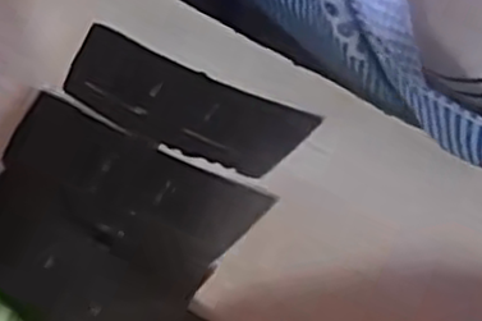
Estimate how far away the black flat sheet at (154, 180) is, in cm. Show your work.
Edges: (13, 135), (237, 239)
Physical span ≈ 6.6 cm
Span in the image = √((237 - 13)² + (239 - 135)²) = 247 px
Focal length ≈ 880 px
Depth = focal length · physical span / span in the image = 880 · 6.6 / 247 = 23.5 cm
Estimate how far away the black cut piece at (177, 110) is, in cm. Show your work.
Edges: (73, 59), (291, 152)
Physical span ≈ 6.8 cm
Span in the image = √((291 - 73)² + (152 - 59)²) = 237 px
Depth = focal length · physical span / span in the image = 880 · 6.8 / 237 = 25.2 cm
